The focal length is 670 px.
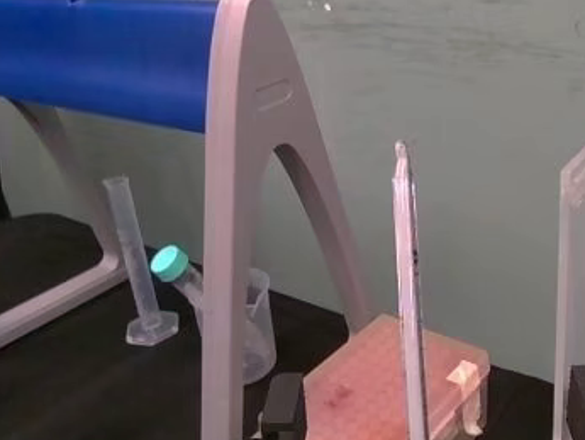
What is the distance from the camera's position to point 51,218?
0.808 m

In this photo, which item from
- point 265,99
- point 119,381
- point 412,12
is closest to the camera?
point 265,99

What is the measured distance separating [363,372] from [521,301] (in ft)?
1.337

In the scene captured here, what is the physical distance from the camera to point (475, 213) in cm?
74.2

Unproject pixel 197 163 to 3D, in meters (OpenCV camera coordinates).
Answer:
(-0.143, -0.088, 1.060)

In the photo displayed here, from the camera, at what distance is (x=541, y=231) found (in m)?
0.690

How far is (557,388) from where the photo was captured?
349 mm

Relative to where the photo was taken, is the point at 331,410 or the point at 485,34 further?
the point at 485,34

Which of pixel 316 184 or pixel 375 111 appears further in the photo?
pixel 375 111

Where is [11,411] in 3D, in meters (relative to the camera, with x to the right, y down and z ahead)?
(-0.193, 0.132, 0.514)

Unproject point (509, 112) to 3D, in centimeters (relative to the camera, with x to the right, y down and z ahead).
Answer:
(22.4, -11.0, 66.1)

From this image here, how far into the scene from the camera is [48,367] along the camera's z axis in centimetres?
55.4

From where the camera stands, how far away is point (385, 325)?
17.35 inches

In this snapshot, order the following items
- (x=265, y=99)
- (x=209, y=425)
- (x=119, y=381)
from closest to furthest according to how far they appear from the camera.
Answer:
(x=265, y=99), (x=209, y=425), (x=119, y=381)

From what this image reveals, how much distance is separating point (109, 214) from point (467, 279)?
1.346 ft

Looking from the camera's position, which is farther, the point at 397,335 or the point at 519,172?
the point at 519,172

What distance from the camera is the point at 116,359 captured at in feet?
1.811

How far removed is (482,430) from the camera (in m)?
0.414

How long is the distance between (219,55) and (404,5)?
422 millimetres

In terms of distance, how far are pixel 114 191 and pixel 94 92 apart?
0.121 m

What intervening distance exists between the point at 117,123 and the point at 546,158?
29.39 inches

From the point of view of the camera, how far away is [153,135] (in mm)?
1103

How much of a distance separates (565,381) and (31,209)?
1.242 m
